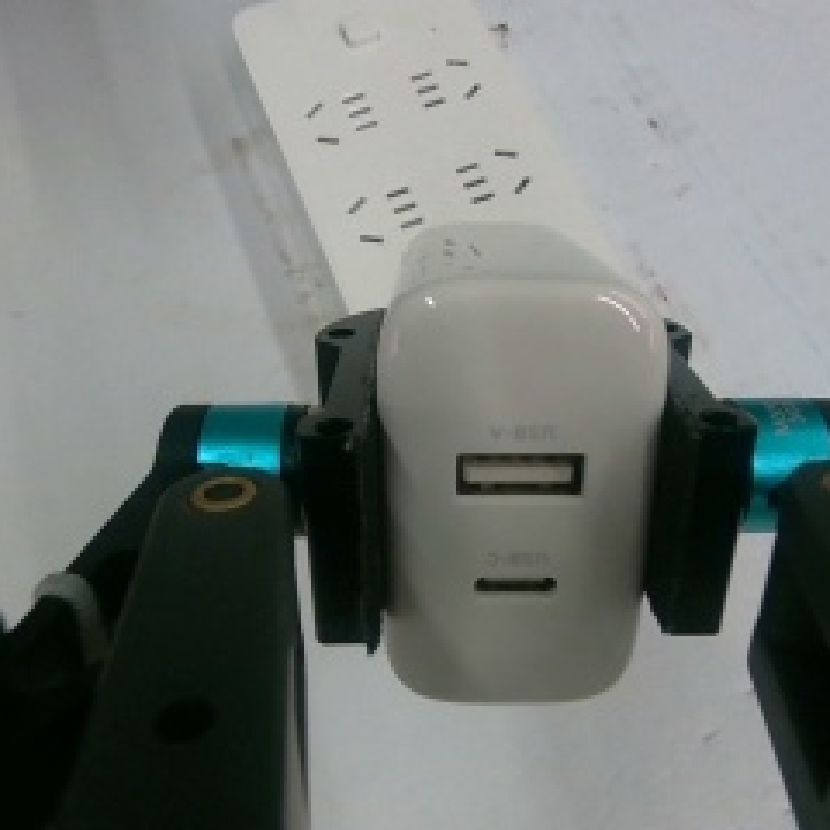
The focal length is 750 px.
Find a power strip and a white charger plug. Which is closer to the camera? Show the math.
Power strip: at (416, 146), depth ≈ 25.5 cm
White charger plug: at (523, 344), depth ≈ 8.3 cm
Compare the depths: 8.3 < 25.5
Closer to the camera: white charger plug
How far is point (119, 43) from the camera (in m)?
0.308
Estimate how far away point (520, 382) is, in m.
0.083
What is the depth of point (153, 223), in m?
0.280
